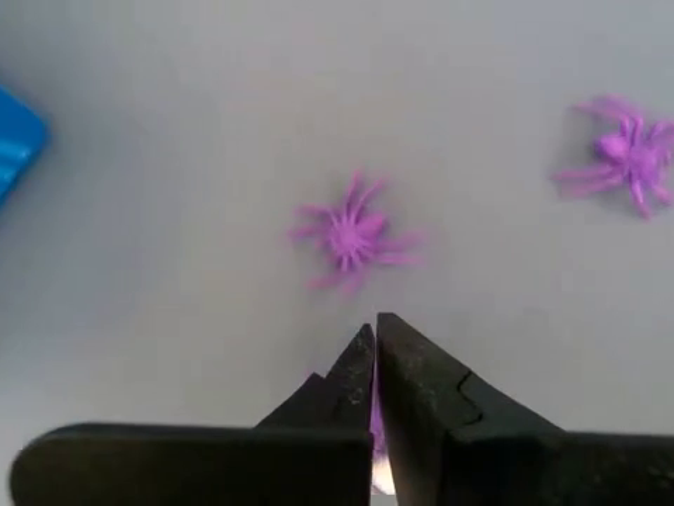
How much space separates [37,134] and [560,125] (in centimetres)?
13.6

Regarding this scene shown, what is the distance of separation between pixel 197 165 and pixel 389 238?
2.13 inches

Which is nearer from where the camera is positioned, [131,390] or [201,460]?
[201,460]

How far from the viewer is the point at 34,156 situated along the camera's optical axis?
121 mm

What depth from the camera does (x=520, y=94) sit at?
4.60 inches

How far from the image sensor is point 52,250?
120 mm

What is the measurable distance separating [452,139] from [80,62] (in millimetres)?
102

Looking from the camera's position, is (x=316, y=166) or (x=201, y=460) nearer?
(x=201, y=460)

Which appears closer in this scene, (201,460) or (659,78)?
(201,460)

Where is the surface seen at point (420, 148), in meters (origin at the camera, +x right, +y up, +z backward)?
(0.021, 0.027, -0.117)

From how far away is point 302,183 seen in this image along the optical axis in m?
0.118

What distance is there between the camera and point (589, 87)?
11.6 cm

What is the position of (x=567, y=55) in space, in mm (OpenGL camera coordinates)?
(58, 50, -117)

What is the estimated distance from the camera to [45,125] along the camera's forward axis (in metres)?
0.121

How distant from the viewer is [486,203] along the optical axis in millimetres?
116

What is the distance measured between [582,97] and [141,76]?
0.115 meters

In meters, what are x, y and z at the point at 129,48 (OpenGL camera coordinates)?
(-0.056, 0.056, -0.121)

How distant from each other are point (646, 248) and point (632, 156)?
2.3 centimetres

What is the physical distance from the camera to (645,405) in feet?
0.372

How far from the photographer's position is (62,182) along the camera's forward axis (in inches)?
4.73

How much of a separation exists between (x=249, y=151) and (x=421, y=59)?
0.050 metres
